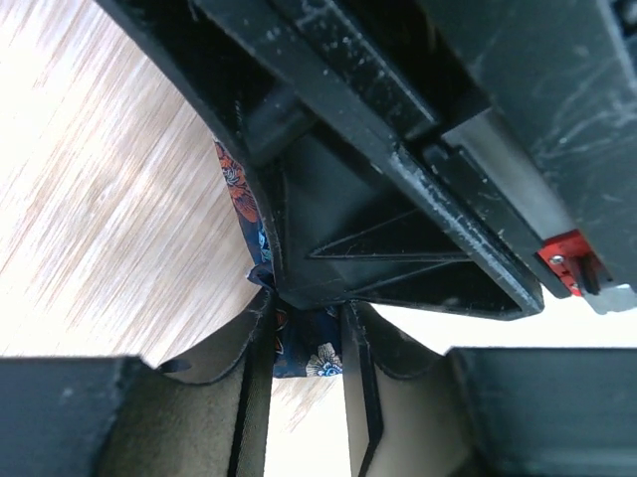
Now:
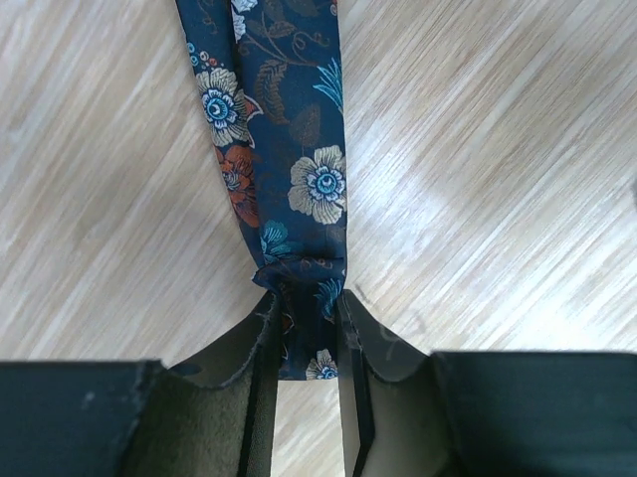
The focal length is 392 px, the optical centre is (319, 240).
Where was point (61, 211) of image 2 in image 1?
[76, 171]
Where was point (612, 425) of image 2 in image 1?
on the gripper
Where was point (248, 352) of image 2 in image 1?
on the gripper
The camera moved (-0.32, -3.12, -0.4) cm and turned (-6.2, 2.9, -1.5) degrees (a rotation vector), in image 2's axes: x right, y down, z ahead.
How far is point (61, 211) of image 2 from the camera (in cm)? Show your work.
Match in image 1: (76, 171)
Lens distortion: small
With the camera's turn undone = (76, 171) rotated by (6.2, -2.9, 1.5) degrees = (43, 116)
Parallax in y = 116 − 211 = -95 px
Pixels from centre = 116 − 240 = -124 px
Depth = (focal length × move down − pixels from centre × move ahead) ÷ parallax = (392 × (-3.12) − (-124) × (-0.4)) ÷ (-95) = (-1223.04 − 49.6) ÷ (-95) = -1272.64 ÷ (-95) = 13.4 cm
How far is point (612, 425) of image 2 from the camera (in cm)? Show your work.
Match in image 1: it moves with the camera, so can't triangulate
Depth ≈ 3.1 cm
